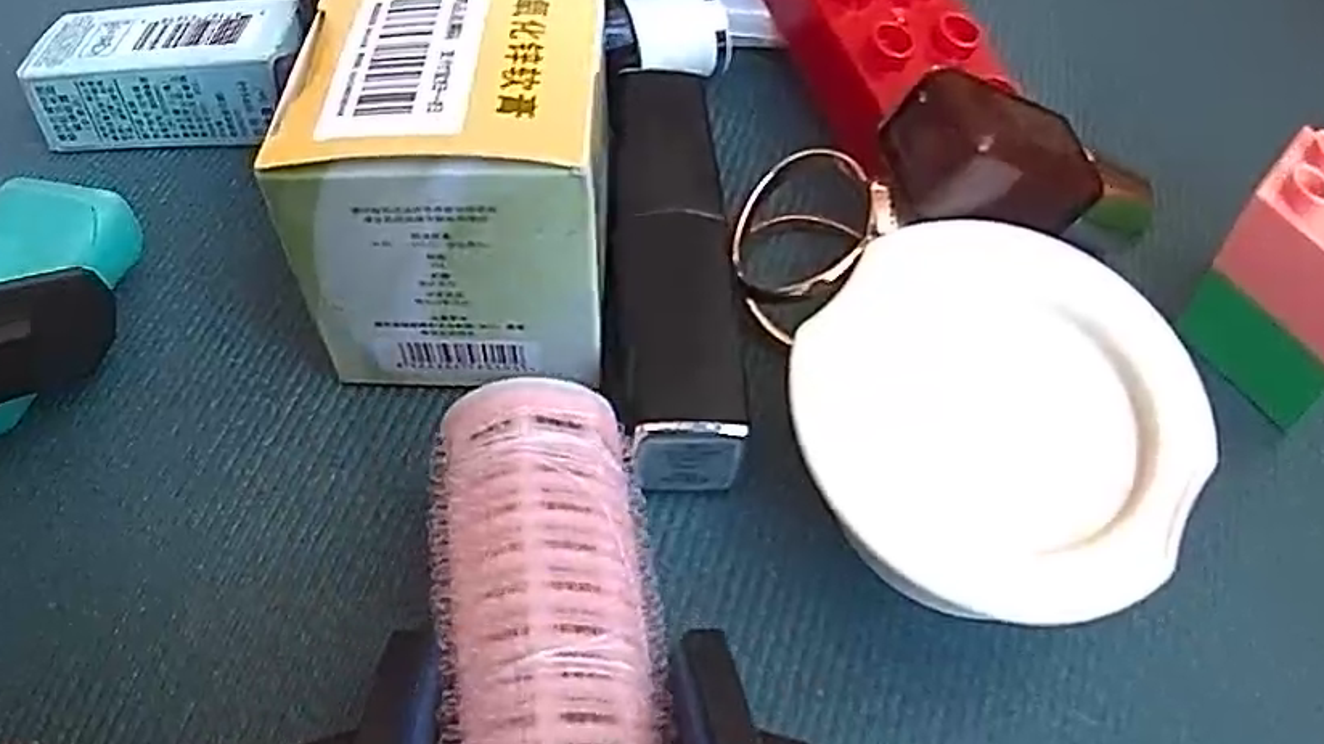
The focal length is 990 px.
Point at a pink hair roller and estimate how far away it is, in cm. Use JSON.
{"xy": [548, 630], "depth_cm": 11.1}
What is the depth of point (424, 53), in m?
0.13
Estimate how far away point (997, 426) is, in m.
0.13
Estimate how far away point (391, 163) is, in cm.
12.1
